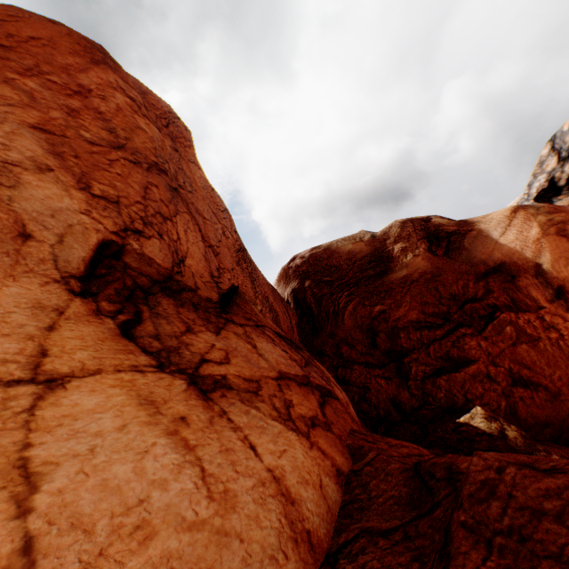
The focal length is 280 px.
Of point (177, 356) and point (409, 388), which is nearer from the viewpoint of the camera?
point (177, 356)

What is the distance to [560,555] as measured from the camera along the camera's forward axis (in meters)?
1.56

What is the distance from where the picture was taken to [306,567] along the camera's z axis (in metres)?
2.71

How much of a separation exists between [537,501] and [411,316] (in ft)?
39.3

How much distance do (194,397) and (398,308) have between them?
465 inches

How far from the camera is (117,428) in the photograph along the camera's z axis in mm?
2836

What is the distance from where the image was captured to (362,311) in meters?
14.2

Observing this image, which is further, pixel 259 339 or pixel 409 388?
pixel 409 388

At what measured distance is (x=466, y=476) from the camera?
2273mm

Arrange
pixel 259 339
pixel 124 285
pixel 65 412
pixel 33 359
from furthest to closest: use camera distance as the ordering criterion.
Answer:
pixel 259 339, pixel 124 285, pixel 33 359, pixel 65 412

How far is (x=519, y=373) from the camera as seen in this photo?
10.9 meters

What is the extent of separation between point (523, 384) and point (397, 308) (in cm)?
528

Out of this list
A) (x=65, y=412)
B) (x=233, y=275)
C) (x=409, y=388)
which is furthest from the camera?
(x=409, y=388)

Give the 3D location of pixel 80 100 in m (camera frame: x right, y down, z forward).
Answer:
(-4.98, -4.51, 6.95)

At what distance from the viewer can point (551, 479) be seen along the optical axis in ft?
6.12

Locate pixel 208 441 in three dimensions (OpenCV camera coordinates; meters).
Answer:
(-0.84, 1.72, 3.13)

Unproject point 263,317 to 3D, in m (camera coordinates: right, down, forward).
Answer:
(-0.62, 0.98, 8.39)

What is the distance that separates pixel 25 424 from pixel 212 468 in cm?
173

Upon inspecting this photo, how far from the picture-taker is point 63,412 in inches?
108

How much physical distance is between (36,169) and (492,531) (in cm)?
704

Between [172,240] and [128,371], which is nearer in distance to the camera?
[128,371]

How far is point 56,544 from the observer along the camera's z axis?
204 centimetres

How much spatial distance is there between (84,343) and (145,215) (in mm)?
3543
